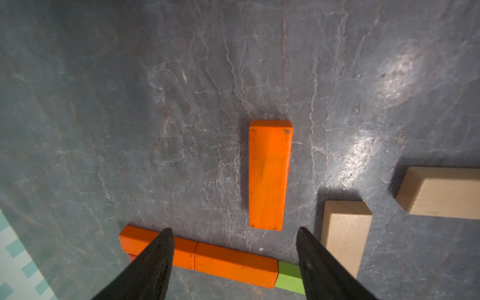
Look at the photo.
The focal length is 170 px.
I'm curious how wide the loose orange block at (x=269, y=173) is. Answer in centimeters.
2.9 centimeters
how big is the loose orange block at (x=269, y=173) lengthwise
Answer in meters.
0.091 meters
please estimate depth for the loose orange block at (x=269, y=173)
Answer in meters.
0.127 meters
